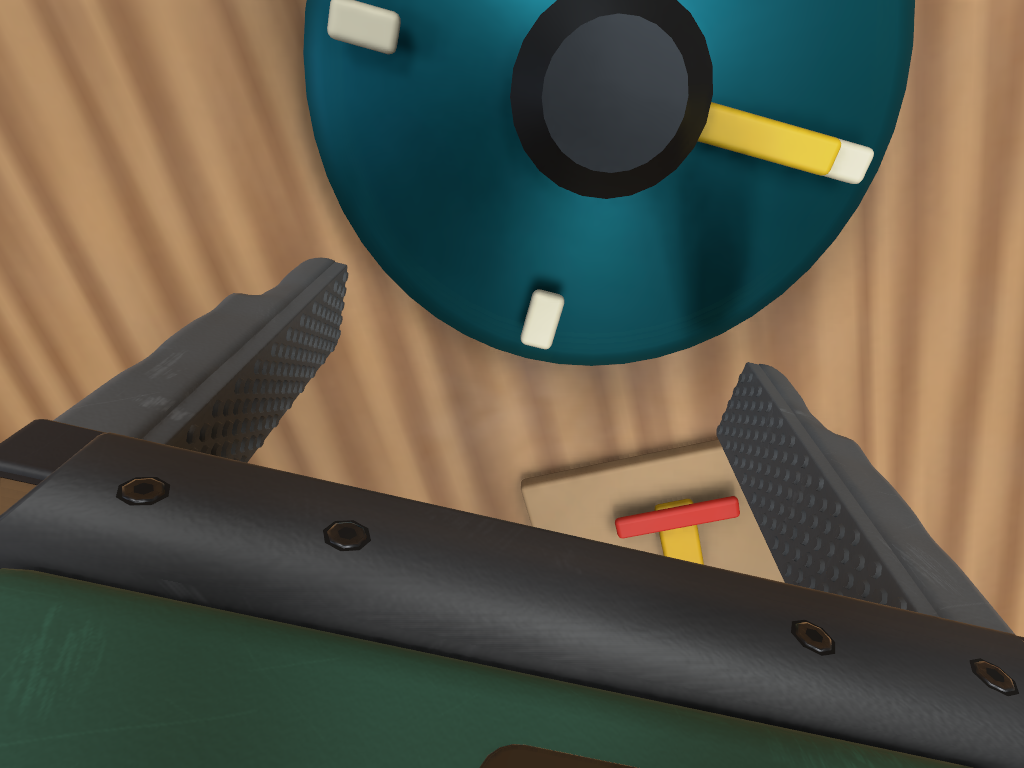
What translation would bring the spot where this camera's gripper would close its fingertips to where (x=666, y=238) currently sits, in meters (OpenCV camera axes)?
(0.038, -0.035, 0.013)

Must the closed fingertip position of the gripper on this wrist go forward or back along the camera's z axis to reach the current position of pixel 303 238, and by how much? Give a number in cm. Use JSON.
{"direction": "forward", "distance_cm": 5.4}

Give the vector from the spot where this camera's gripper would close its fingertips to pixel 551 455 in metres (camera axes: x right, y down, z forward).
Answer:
(0.009, 0.039, 0.091)

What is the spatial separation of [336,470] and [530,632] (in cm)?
23.3

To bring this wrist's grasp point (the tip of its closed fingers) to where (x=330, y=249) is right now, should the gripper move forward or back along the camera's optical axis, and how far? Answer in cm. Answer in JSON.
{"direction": "forward", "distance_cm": 5.5}

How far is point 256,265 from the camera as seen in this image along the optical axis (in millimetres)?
244

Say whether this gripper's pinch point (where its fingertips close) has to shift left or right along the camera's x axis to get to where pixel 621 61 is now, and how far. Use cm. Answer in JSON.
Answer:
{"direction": "right", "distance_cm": 1.9}

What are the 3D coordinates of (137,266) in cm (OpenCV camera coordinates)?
(-13.8, -4.3, 24.5)

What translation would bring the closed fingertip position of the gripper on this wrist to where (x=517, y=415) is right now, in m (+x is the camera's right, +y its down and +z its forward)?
(-0.006, 0.022, 0.083)

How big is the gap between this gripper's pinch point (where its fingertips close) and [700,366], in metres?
0.097

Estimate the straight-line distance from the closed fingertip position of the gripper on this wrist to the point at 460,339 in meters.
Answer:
0.075

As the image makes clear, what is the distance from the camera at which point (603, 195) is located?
0.593 feet

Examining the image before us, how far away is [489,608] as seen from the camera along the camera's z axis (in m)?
0.064

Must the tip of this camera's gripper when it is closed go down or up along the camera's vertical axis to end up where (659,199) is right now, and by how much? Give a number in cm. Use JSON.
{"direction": "up", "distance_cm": 4.4}

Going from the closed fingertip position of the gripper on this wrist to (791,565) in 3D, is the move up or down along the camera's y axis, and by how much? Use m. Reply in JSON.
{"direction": "down", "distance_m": 0.046}

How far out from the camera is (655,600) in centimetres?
7.0

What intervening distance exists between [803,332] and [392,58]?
6.82 inches

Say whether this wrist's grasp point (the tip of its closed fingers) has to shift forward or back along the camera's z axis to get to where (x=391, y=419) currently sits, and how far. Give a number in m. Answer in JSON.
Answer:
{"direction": "forward", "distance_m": 0.085}

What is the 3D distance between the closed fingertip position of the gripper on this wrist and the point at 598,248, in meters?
0.039

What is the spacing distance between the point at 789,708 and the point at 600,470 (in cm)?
21.0
